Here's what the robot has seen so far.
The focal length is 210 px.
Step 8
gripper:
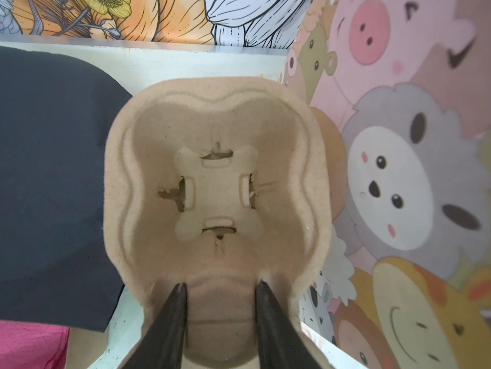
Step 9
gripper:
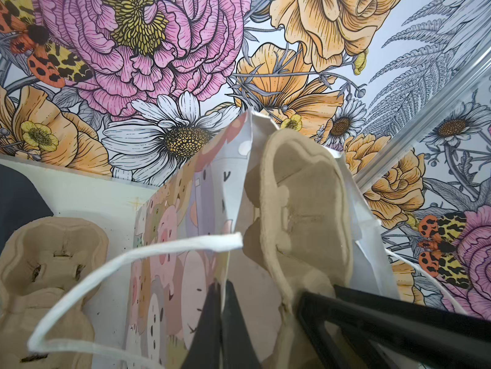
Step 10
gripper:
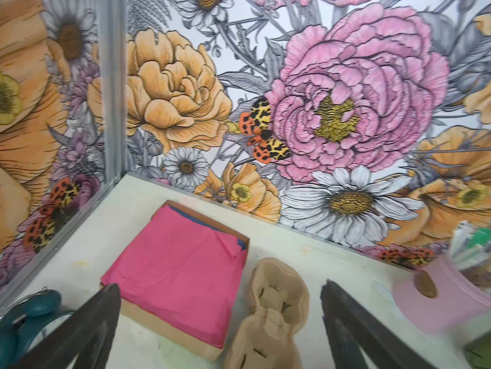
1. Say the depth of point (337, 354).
93 mm
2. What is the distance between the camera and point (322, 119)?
474 mm
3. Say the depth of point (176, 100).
463 mm
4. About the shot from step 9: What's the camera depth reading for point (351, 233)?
180 mm
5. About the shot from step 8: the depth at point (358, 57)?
100 mm
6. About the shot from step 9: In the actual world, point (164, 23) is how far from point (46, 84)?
226 mm
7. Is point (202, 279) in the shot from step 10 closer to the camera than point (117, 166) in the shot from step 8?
no
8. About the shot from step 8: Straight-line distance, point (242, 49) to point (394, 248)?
304 mm
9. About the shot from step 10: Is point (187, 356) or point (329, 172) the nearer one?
point (187, 356)
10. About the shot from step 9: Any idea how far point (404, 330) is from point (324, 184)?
103 mm
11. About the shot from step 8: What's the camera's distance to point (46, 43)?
250 mm
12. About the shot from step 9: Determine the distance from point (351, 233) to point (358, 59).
432 mm
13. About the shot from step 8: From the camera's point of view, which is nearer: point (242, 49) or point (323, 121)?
point (323, 121)
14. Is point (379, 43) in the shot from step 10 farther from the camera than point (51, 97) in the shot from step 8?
yes
